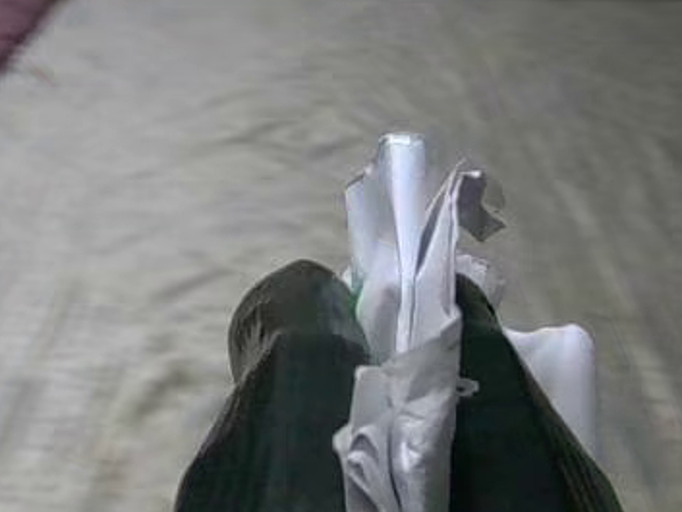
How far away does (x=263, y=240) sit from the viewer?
2.405ft

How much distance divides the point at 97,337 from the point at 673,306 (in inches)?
18.97

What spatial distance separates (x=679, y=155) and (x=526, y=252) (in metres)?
0.288

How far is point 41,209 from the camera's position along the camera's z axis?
2.492 feet

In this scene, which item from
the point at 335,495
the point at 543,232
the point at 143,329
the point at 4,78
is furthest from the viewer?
the point at 4,78

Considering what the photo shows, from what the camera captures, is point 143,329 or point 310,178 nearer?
point 143,329

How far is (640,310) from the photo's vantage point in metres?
0.678

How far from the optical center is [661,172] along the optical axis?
871 millimetres

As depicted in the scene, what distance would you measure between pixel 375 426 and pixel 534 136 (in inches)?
35.42

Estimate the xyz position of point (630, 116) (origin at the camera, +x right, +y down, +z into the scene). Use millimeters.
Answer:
(349, -167, 974)

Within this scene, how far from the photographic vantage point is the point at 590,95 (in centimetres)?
101.5

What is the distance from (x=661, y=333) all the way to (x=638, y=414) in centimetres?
10.3

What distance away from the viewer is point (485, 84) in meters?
1.036

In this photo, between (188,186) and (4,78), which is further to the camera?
(4,78)

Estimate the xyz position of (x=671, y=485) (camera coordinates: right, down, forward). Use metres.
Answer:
(0.217, 0.152, 0.529)

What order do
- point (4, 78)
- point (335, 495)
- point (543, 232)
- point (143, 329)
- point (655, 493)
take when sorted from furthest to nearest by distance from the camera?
1. point (4, 78)
2. point (543, 232)
3. point (143, 329)
4. point (655, 493)
5. point (335, 495)

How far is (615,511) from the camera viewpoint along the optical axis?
2.62 inches

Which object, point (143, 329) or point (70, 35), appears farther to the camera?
point (70, 35)

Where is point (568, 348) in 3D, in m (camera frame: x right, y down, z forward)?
(0.027, 0.011, 0.097)

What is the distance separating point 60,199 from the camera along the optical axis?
0.773m

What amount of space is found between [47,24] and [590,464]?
1.232 metres

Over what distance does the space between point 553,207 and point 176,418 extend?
0.444 m

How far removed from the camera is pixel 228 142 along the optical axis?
2.884 feet
